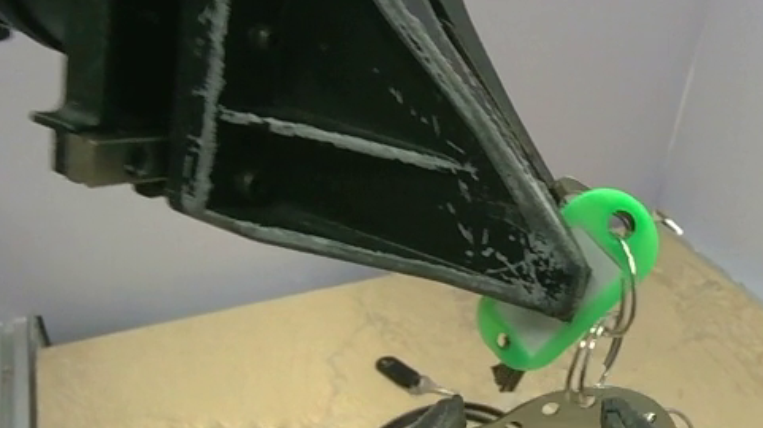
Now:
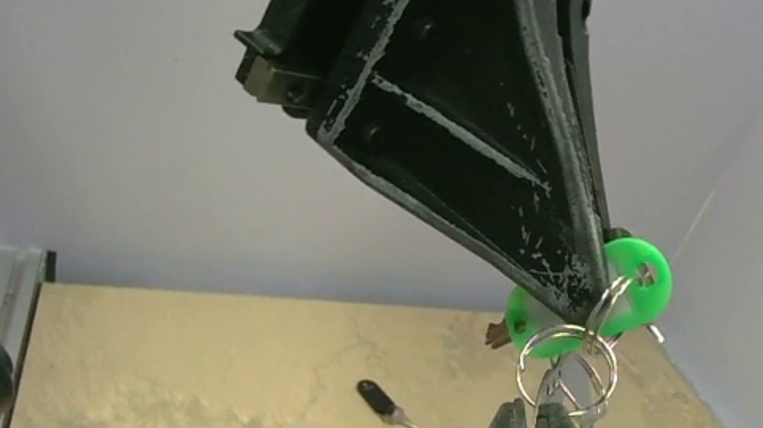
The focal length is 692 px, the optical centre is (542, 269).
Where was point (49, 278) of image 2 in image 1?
[44, 342]
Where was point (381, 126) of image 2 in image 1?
moved
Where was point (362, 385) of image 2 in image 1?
[381, 364]
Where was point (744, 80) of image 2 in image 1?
out of view
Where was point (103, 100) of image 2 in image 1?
[25, 150]
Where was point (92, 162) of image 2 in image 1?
[40, 217]
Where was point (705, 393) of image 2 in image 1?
[737, 274]
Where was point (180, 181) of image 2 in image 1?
[136, 210]
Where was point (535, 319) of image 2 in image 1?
moved
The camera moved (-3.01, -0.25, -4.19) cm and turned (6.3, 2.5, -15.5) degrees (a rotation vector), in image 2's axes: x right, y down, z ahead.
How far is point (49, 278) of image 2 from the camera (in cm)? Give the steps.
In image 1: (44, 342)
Lens distortion: too large to triangulate
Depth ≈ 65.3 cm
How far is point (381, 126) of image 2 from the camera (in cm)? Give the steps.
In image 1: it moved, so can't triangulate
Depth ≈ 17.7 cm
